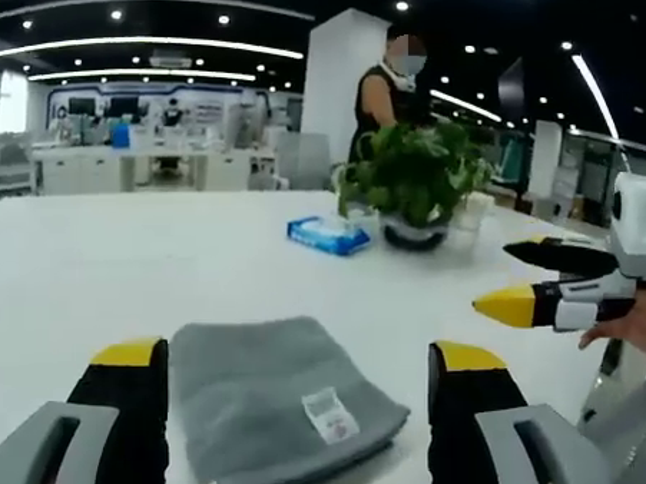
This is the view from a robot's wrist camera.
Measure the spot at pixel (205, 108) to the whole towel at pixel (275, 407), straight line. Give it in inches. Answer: Roughly 238.6 in.
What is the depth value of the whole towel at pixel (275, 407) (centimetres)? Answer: Roughly 20.3 cm.
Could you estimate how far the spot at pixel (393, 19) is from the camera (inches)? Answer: Roughly 127.6 in.
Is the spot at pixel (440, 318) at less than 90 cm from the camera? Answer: Yes.
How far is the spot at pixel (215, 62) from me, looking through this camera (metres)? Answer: Roughly 4.986 m.
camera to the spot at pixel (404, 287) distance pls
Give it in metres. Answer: Roughly 0.523 m.
